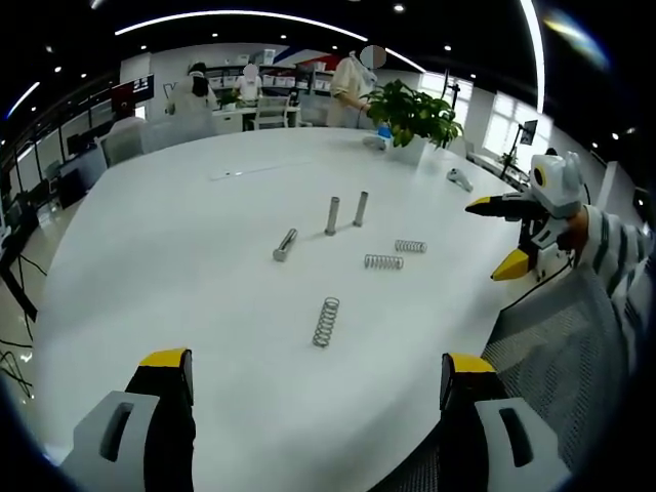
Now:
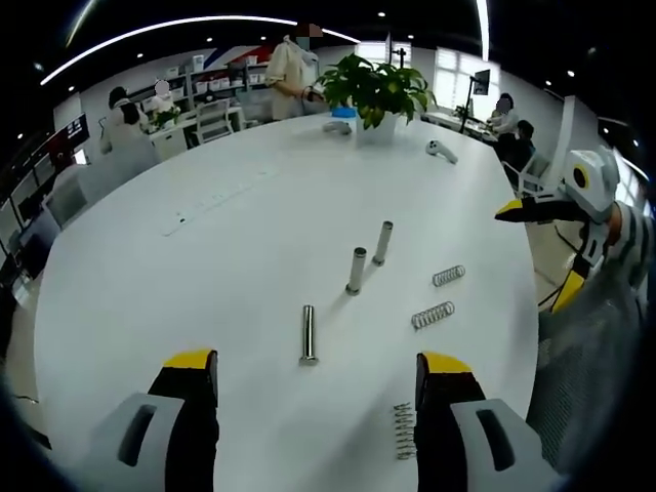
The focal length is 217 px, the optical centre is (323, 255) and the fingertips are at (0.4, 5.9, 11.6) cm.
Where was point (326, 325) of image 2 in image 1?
[302, 243]
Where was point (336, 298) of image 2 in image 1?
[316, 234]
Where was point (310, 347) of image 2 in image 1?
[284, 249]
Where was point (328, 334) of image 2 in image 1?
[300, 249]
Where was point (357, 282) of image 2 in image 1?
[332, 223]
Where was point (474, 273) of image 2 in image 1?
[437, 254]
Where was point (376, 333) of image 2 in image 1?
[335, 259]
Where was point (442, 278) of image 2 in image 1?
[404, 245]
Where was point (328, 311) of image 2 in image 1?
[307, 238]
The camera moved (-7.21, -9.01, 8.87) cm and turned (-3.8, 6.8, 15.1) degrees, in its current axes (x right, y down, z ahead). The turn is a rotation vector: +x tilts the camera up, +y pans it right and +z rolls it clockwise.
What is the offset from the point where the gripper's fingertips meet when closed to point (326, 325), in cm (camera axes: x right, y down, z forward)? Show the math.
In image 1: (302, 243)
Lens distortion: small
Without the rotation = (302, 243) rotated by (3.8, -6.8, -15.1) degrees = (271, 238)
Shift in y = 238 - 325 = -87 px
Pixels from centre = 238 - 255 = -17 px
Depth = (focal length * move down - pixels from centre * move ahead) / shift = (217 * (-9.01) - (-17) * 8.87) / (-87) = (-1955.17 - (-150.79)) / (-87) = -1804.38 / (-87) = 20.7 cm
Right of the camera: about 0.3 cm
Down from the camera: about 7.0 cm
From the fingertips = (right, down, depth) - fingertips = (0.3, 7.0, 20.7) - (0.4, 5.9, 11.6) = (-0.1, 1.1, 9.1) cm
Would the fingertips close on that exact spot? no
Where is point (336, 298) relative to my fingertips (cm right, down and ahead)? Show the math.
In image 1: (316, 234)
Lens distortion: small
Without the rotation = (316, 234) rotated by (3.8, -6.8, -15.1) degrees = (283, 225)
Shift in y = 225 - 298 = -73 px
Pixels from centre = 225 - 255 = -30 px
Depth = (focal length * move down - pixels from centre * move ahead) / shift = (217 * (-9.01) - (-30) * 8.87) / (-73) = (-1955.17 - (-266.1)) / (-73) = -1689.07 / (-73) = 23.1 cm
Right of the camera = (x - centre x) * depth / focal length = (336 - 323) * 23.1 / 217 = 1.4 cm
Down from the camera = (y - centre y) * depth / focal length = (298 - 255) * 23.1 / 217 = 4.6 cm
From the fingertips = (right, down, depth) - fingertips = (1.4, 4.6, 23.1) - (0.4, 5.9, 11.6) = (1.0, -1.3, 11.5) cm
Would the fingertips close on that exact spot? no
